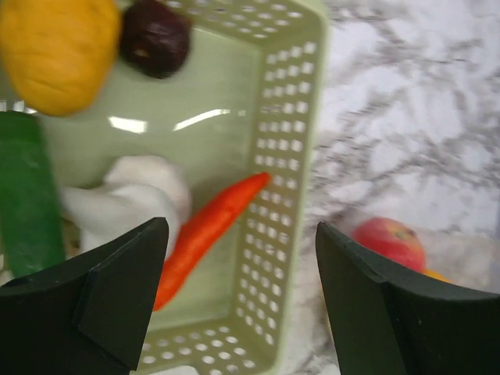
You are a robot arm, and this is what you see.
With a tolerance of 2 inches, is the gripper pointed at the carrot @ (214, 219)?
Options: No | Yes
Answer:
No
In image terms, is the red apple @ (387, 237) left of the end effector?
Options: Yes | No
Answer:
No
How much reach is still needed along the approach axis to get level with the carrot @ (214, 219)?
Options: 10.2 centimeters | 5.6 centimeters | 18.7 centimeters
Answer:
5.6 centimeters
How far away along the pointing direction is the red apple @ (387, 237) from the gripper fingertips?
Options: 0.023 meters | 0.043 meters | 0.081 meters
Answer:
0.081 meters
